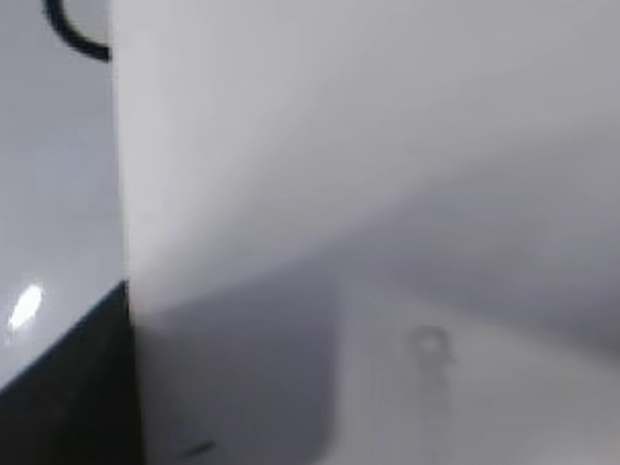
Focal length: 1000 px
- Find the real distance, not the image one, between the spot at pixel [289, 228] and the spot at pixel [553, 144]. A rough figure will do.
- 1 inch
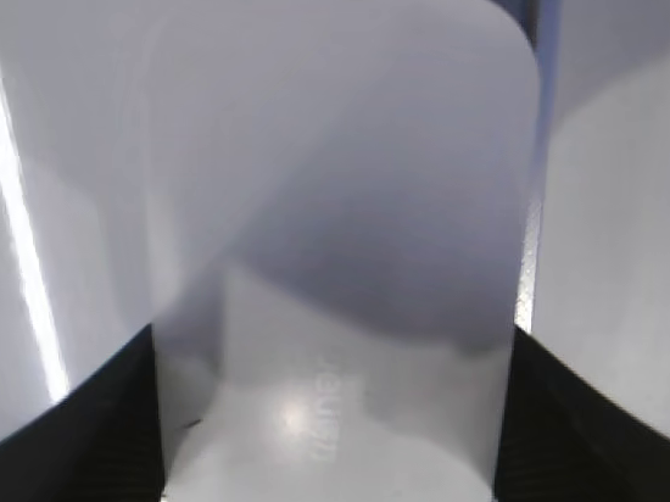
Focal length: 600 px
- Find the real distance, not the image one, between the spot at pixel [669, 357] and the spot at pixel [127, 76].
[A] 2 inches [B] 7 inches [C] 4 inches [D] 1 inch
- B
